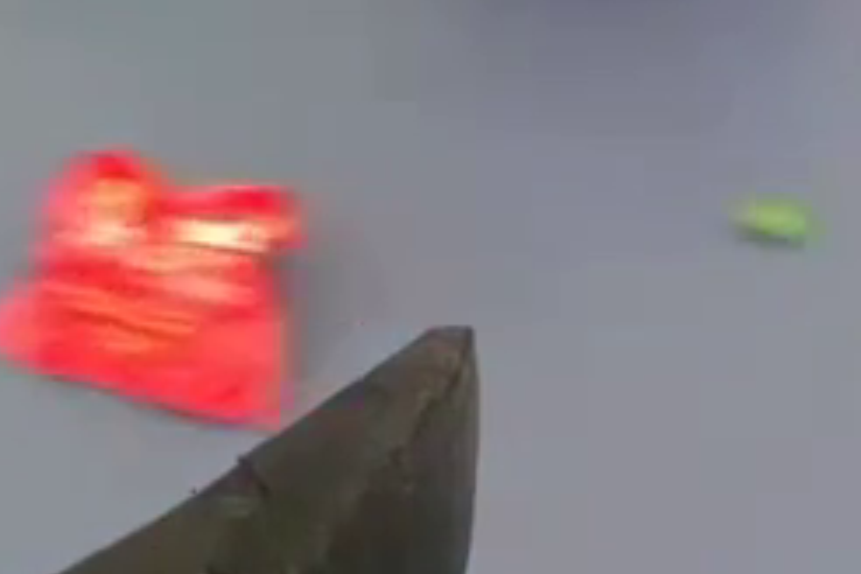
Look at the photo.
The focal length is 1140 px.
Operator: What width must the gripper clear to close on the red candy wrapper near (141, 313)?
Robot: roughly 6.7 centimeters
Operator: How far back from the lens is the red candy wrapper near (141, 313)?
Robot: roughly 29.1 centimeters
